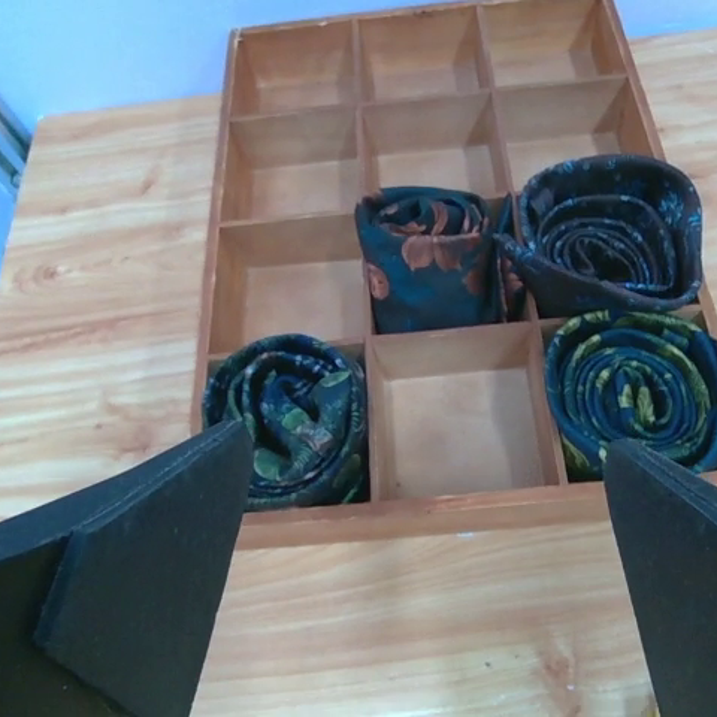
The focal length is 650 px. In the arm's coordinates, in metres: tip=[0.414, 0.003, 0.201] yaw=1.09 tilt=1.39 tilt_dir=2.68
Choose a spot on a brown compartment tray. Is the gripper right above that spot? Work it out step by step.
Brown compartment tray: pixel (436, 96)
Spot straight below the gripper: (460, 595)
Offset right in the image ~ -0.007 m
Offset up in the image ~ 0.291 m
Image right, in the arm's axes = (cos(yaw), sin(yaw)) = (cos(1.09), sin(1.09)) = (0.462, 0.887)
Image up, in the arm's axes = (-sin(yaw), cos(yaw)) = (-0.887, 0.462)
Move = offset right * image right + offset up * image up = -0.007 * (0.462, 0.887) + 0.291 * (-0.887, 0.462) = (-0.261, 0.128) m
New position = tip + move = (0.414, 0.003) + (-0.261, 0.128) = (0.153, 0.131) m
Distance to move = sqrt((-0.261)**2 + 0.128**2) = 0.291 m
Lined up (within 0.02 m)? 0.291 >= 0.02, so no
